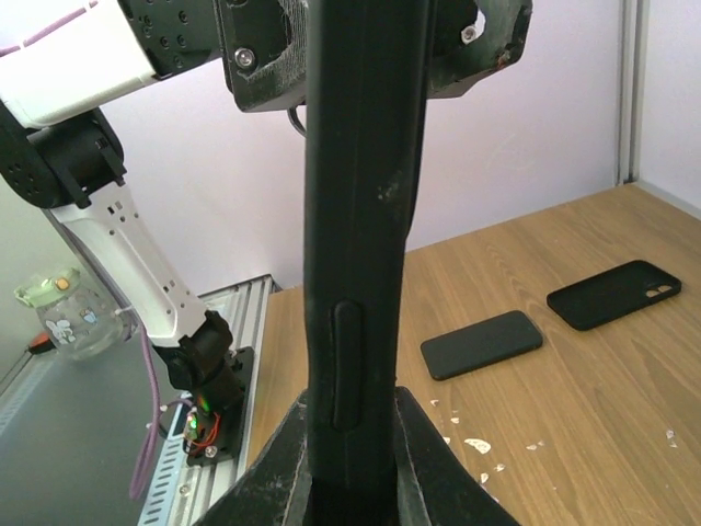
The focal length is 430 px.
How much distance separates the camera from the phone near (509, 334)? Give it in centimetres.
55.1 cm.
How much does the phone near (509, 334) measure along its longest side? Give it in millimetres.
147 mm.
